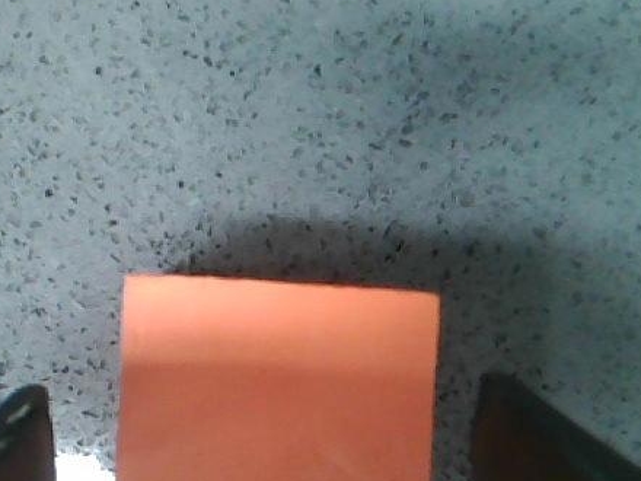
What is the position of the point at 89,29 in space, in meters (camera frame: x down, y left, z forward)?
(-0.058, 0.063, 0.193)

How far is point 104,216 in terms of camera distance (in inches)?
7.46

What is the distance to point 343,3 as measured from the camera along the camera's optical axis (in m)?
0.203

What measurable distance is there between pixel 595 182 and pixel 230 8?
0.112 meters

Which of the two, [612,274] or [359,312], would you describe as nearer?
[359,312]

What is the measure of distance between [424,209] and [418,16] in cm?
5.5

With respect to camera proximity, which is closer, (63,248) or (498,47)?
(63,248)

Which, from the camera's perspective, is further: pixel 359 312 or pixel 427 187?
pixel 427 187

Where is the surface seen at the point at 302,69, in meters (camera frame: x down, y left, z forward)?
(-0.048, 0.005, 0.200)

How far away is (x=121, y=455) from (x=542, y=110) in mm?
147

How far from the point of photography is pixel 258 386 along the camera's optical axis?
0.433 ft

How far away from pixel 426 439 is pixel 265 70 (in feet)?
0.363

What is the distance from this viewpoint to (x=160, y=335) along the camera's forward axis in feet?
0.428

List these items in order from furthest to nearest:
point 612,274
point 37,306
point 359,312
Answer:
point 612,274, point 37,306, point 359,312

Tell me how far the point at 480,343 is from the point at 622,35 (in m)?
0.097

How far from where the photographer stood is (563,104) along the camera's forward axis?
0.685 ft

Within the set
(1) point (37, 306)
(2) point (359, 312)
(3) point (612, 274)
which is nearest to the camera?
(2) point (359, 312)

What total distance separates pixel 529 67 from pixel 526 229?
0.046m

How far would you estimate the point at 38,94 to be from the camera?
0.190 metres

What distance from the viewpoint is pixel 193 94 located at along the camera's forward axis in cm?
19.5

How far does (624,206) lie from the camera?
20.8 centimetres

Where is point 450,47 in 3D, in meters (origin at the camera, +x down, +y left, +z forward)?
(-0.054, -0.036, 0.206)

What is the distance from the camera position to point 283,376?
0.133 meters
